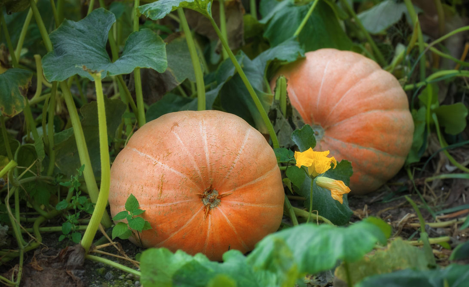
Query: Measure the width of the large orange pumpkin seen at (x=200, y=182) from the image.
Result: ~0.37 m.
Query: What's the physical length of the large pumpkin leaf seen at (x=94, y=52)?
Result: ~0.26 m.
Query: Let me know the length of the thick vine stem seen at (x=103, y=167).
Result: ~0.36 m.
